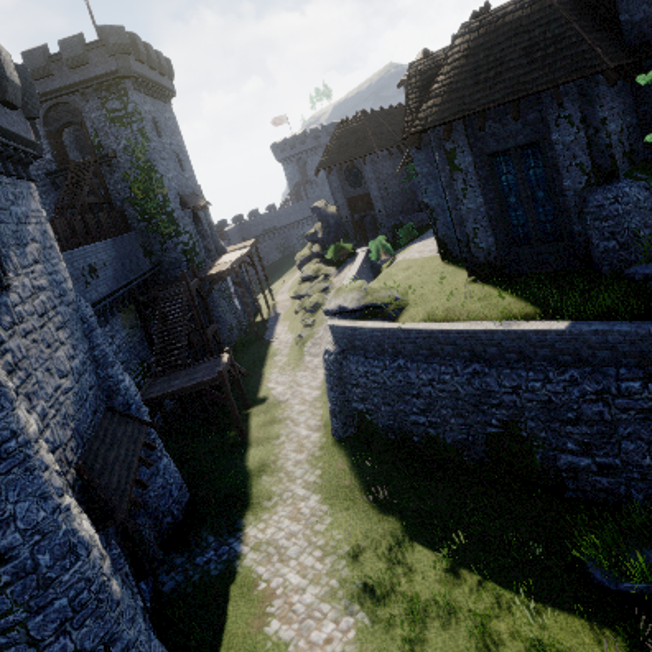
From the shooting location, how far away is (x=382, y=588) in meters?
14.6

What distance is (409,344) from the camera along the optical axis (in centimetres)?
1743

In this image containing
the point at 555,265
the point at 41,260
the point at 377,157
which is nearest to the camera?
the point at 41,260

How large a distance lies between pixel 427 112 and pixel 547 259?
21.9 feet

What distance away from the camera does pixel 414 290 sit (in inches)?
804

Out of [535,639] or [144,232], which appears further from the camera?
[144,232]

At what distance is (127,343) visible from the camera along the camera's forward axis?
28481mm

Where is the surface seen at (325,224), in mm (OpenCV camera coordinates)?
(-52, -9168, 45409)

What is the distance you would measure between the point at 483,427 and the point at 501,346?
8.25ft

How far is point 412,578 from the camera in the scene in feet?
47.7

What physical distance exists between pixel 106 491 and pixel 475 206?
14354 mm

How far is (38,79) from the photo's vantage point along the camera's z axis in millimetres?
32521

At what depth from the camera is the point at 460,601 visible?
1344 centimetres

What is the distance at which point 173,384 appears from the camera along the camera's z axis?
79.7ft

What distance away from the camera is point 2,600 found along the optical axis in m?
10.4

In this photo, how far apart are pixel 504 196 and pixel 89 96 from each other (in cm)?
2899

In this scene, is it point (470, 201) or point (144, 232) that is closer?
point (470, 201)

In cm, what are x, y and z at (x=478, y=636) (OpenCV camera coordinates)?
(330, 652, 1250)

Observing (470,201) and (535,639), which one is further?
(470,201)

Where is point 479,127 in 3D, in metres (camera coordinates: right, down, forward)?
(5.08, -6.60, 16.48)

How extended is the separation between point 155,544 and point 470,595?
10.4 m

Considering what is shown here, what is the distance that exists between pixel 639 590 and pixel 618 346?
16.3ft

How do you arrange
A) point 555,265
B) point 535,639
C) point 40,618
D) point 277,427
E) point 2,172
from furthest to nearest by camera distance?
point 277,427, point 555,265, point 2,172, point 535,639, point 40,618
